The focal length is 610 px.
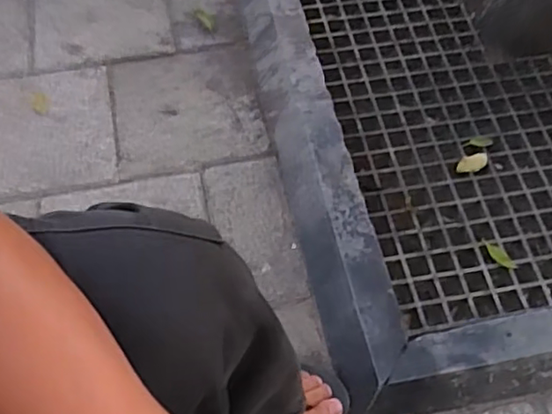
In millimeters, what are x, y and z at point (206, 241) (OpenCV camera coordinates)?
(-40, 20, 349)

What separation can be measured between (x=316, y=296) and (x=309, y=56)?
1.272 ft

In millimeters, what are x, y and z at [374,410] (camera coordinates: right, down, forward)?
(123, 252, 747)

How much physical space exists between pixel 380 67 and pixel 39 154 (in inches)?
23.69

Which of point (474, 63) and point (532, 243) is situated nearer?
point (532, 243)

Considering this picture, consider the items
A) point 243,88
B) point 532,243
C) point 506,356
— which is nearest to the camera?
point 506,356

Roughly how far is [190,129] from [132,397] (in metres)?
0.763

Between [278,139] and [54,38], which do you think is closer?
[278,139]

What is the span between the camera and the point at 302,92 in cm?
96.7

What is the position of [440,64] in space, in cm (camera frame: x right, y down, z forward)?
(29.5, -25.3, 109.9)

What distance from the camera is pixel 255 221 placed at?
907 mm

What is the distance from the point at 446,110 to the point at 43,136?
67.0 cm

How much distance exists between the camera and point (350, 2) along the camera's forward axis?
3.833 feet

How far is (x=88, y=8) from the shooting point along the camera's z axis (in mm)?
1101

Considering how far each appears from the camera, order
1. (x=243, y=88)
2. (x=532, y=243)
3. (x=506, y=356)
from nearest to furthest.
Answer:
(x=506, y=356) → (x=532, y=243) → (x=243, y=88)

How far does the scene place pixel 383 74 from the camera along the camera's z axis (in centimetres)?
109.7

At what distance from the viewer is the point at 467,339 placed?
76.3 cm

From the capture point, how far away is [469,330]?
0.769 m

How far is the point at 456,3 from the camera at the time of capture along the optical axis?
3.834 feet

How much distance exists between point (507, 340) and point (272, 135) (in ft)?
1.534

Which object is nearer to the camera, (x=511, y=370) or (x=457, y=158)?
(x=511, y=370)

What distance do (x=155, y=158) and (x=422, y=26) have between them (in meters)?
0.557

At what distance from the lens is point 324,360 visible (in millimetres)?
803
